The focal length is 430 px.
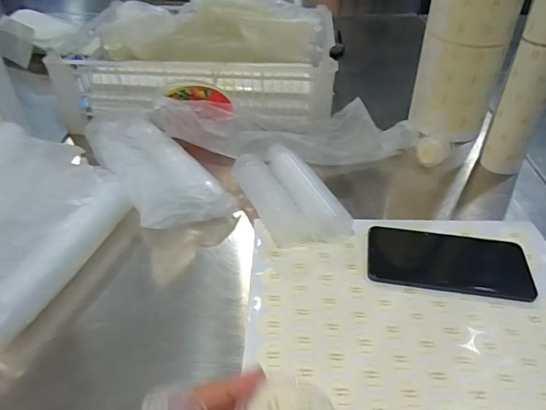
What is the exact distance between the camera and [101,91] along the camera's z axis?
2.056ft

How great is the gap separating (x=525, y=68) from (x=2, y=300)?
0.583m

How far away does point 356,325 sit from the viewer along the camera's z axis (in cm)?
39.0

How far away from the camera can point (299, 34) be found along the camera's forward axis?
0.726 m

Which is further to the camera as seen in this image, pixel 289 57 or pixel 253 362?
pixel 289 57

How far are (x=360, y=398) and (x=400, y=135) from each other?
40.0 centimetres

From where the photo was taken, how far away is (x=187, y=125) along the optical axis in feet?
1.814

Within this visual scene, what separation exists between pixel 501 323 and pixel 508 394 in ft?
0.248

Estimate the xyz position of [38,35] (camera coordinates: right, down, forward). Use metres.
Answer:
(-0.470, -0.340, 0.865)

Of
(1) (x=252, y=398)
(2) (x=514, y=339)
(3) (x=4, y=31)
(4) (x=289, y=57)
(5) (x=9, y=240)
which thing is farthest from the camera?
(3) (x=4, y=31)

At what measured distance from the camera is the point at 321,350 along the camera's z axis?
1.203 feet

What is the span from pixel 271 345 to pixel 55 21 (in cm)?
85.7

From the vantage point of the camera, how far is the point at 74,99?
634 millimetres

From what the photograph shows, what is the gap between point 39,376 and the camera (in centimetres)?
40.1

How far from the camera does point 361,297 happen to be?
16.45 inches

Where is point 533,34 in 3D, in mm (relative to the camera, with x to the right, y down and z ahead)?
(283, -186, 465)

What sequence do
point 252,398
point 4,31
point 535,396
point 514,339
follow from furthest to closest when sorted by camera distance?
point 4,31 > point 514,339 > point 535,396 > point 252,398

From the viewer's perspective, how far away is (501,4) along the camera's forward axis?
50.6 cm

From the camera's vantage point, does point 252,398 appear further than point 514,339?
No

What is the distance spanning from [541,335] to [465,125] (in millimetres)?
313

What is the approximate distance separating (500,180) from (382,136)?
167 millimetres

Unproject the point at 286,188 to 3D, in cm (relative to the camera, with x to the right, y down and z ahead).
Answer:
(1.7, -1.9, 51.5)

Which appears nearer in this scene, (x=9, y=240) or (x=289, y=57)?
(x=9, y=240)
